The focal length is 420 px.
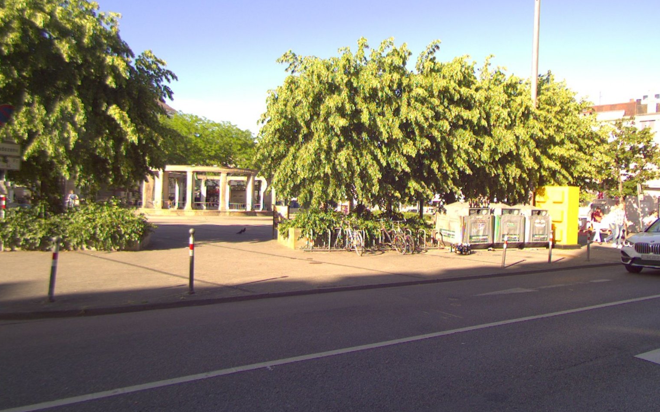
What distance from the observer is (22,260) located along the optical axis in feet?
31.1

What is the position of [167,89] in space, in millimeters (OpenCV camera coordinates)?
(-5289, -3662, 14081)

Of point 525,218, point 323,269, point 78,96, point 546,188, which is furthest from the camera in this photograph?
point 546,188

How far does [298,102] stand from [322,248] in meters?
4.89

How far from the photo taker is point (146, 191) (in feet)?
109

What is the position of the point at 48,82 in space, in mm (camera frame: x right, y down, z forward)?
(-7363, -3117, 11458)

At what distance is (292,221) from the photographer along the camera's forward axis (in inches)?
546

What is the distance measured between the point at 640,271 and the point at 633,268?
2.58 feet

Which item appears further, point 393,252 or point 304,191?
point 304,191

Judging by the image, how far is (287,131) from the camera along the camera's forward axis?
14562 millimetres

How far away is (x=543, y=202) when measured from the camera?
17.5 metres

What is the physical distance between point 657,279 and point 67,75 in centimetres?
1530

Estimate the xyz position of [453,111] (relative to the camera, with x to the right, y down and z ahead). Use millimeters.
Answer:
(4426, -3242, 14902)

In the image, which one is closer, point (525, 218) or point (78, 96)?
point (78, 96)

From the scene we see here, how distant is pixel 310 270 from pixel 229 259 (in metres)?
2.41

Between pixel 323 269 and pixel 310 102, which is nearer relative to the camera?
pixel 323 269

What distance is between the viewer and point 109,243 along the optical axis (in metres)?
12.2

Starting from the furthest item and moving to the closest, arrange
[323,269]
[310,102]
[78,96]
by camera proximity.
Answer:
[310,102] > [78,96] > [323,269]

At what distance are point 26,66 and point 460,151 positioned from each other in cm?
1272

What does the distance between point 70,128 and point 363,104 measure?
797 cm

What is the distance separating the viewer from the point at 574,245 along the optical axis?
16.5 metres

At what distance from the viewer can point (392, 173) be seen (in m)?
14.7

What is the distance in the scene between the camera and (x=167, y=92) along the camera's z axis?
1401 cm
